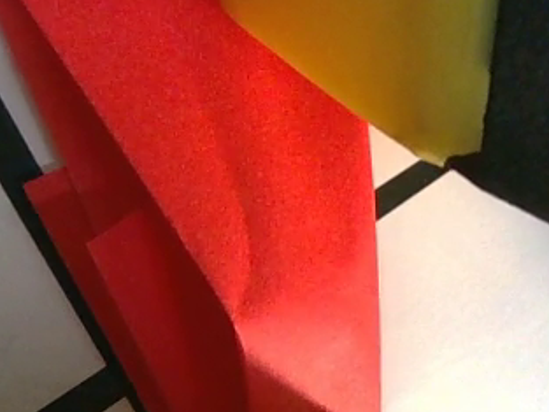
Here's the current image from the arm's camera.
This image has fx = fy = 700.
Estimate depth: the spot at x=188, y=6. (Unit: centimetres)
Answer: About 7.9 cm.
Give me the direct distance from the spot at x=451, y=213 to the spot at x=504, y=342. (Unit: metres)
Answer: About 0.025 m.
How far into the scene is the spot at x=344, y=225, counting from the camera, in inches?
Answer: 3.5 in from the camera.
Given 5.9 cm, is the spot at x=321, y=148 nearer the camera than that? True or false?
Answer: false
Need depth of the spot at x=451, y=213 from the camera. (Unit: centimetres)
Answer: That's 10.3 cm.
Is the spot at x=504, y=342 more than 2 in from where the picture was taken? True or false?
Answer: true
